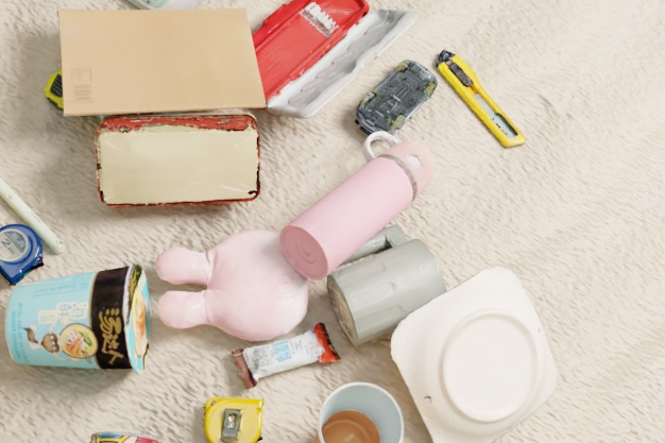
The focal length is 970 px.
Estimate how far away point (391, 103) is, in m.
1.113
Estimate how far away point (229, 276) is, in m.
0.973
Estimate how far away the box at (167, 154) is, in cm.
101.7
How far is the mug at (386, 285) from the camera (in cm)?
102.0
